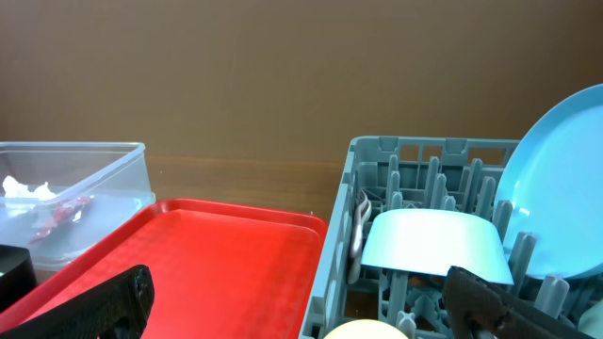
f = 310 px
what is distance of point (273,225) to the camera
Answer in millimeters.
Roughly 439 mm.
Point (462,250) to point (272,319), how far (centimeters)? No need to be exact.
They're about 19 cm apart.
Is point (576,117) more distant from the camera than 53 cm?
no
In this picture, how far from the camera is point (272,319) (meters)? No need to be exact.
Approximately 0.30 m.
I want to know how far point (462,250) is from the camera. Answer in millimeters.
About 216 mm.
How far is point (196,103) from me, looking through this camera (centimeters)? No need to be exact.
The depth is 65 cm.
